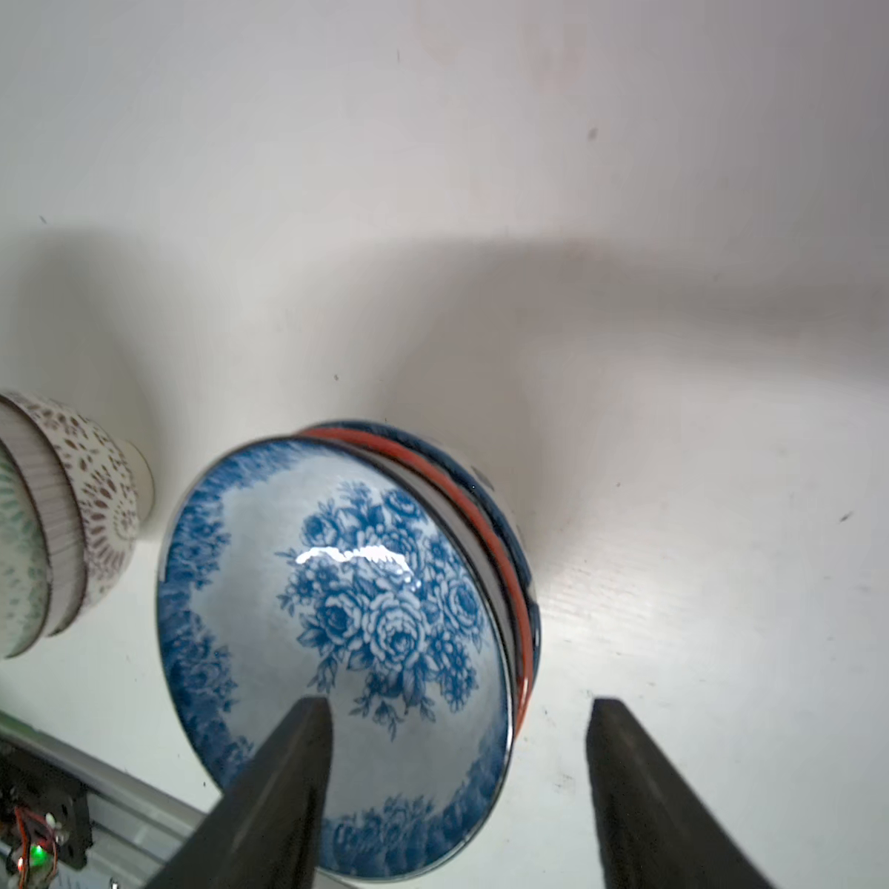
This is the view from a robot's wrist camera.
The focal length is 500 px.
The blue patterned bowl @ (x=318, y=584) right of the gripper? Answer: no
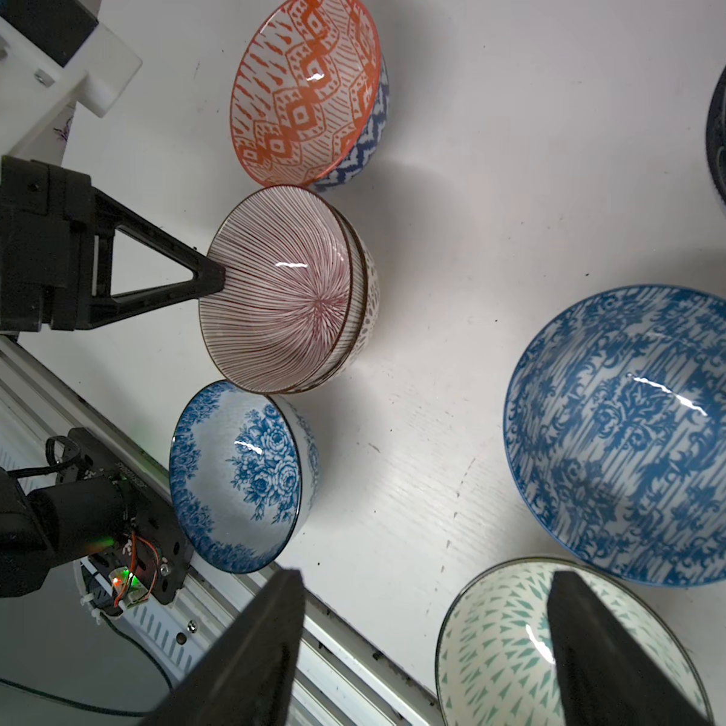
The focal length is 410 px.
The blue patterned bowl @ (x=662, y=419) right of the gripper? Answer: yes
